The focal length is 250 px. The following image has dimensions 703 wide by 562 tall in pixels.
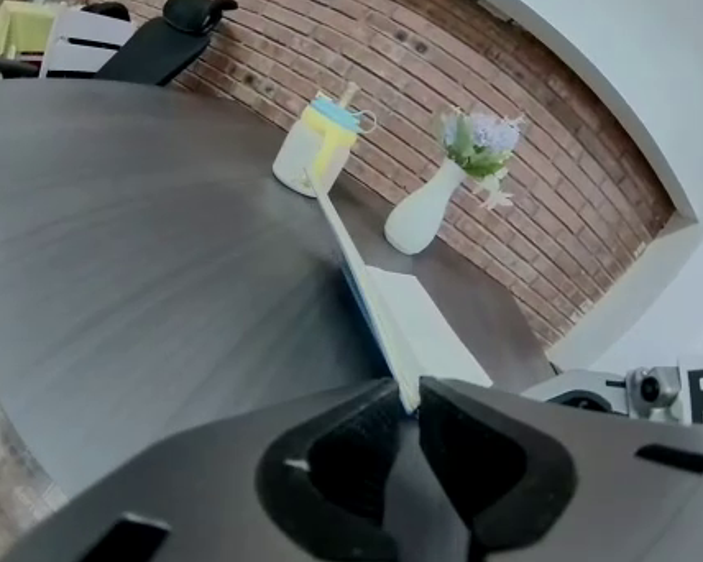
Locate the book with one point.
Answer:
(381,303)

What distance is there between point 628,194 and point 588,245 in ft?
0.781

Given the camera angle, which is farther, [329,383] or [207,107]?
[207,107]

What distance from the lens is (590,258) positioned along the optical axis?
0.618m

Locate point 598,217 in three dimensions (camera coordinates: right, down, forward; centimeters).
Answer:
(81.3, -20.1, 55.3)

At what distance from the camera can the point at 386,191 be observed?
74.0cm

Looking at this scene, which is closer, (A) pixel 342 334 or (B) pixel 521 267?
(A) pixel 342 334

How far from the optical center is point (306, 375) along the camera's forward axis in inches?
7.66

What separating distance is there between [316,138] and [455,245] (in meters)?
0.564

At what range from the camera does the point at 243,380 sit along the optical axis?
0.169 meters

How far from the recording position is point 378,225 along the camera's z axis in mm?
541

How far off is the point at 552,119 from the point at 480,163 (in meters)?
0.478

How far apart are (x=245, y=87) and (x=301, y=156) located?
626mm

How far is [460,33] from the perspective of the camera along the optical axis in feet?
1.522

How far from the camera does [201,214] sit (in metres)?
0.267

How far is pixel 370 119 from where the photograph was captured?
0.657 m

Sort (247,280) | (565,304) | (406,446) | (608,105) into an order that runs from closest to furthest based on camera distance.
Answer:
(406,446), (247,280), (608,105), (565,304)

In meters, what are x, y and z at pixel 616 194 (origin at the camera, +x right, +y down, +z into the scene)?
(0.864, -0.277, 0.498)
